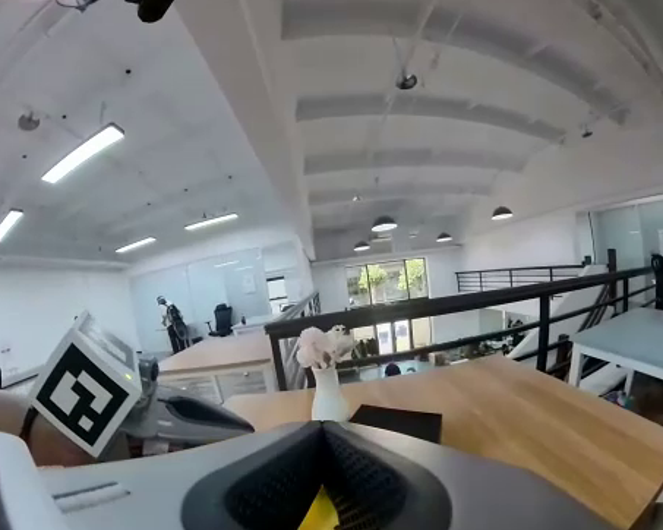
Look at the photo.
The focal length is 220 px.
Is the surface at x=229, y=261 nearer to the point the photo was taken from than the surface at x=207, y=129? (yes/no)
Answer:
no
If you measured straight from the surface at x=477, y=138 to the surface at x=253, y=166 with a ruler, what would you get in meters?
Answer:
about 4.56 m
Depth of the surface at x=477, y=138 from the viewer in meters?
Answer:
about 3.95 m
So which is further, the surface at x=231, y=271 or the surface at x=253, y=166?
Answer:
the surface at x=231, y=271
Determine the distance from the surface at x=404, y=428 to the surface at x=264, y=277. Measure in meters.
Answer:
about 5.55 m
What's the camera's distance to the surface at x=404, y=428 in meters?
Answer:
about 0.38 m
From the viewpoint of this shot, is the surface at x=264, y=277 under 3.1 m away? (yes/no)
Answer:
no
